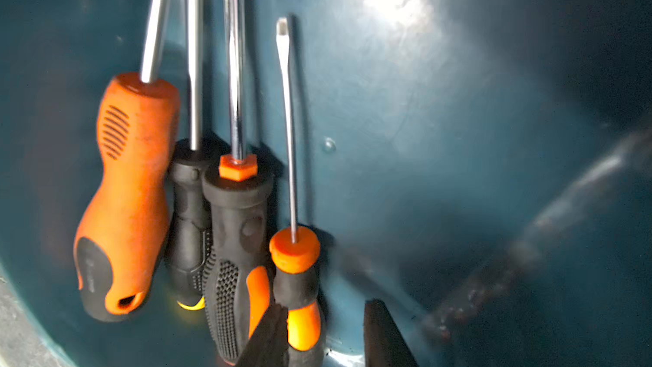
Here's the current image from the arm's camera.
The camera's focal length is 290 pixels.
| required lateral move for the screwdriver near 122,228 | left |
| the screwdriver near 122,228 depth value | 10.1 centimeters |
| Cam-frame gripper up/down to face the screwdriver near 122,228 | up |
